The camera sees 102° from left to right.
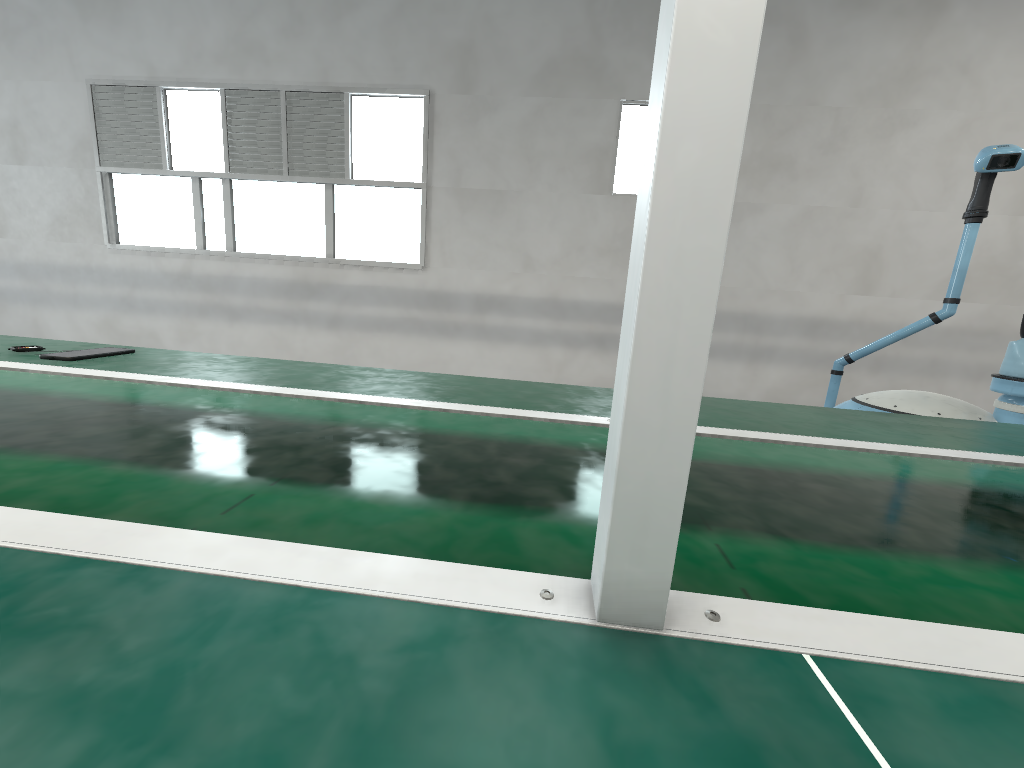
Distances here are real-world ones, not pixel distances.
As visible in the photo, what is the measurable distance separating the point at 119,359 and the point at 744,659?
1.225 m

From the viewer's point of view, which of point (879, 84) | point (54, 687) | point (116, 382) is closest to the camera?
point (54, 687)

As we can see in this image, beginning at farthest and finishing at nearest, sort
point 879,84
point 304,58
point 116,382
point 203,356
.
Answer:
1. point 304,58
2. point 879,84
3. point 203,356
4. point 116,382

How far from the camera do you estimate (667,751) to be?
7.17 inches

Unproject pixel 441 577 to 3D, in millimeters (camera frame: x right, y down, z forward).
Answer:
(-48, 131, 282)

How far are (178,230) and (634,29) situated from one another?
2.918 metres

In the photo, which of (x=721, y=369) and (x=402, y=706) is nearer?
(x=402, y=706)

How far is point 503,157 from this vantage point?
2338mm

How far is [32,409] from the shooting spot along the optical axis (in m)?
0.569

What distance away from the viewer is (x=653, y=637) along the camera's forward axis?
0.245 m

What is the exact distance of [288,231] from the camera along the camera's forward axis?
2565 millimetres

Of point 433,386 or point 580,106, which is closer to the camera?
point 433,386

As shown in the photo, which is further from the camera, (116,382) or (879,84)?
(879,84)

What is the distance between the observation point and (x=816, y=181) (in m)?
2.211

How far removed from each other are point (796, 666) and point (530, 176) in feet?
8.181

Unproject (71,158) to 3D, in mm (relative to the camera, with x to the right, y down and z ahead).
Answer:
(-2730, -1398, 2578)

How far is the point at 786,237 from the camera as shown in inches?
89.61

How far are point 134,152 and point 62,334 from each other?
1.338 metres

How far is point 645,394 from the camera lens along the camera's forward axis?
0.222 metres

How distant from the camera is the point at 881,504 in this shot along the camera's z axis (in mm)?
461

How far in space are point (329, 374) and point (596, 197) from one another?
1.952 m

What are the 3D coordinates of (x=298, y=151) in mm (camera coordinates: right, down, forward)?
(-1249, -1360, 2433)

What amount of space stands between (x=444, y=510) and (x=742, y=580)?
0.246 m
